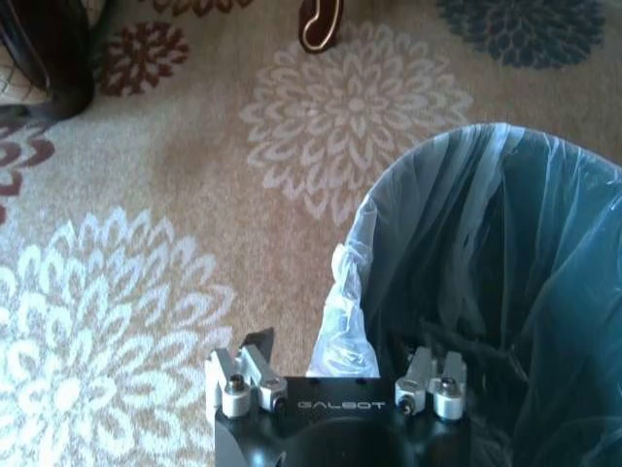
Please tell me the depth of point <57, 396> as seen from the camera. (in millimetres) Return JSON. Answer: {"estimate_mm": 430}
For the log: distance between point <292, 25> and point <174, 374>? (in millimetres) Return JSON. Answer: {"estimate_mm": 661}
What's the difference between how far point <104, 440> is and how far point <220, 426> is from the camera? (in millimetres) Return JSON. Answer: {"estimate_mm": 286}
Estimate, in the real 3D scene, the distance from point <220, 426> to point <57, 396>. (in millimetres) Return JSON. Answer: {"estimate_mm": 454}
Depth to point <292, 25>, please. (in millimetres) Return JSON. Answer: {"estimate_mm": 794}
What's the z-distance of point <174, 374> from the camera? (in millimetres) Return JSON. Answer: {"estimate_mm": 441}
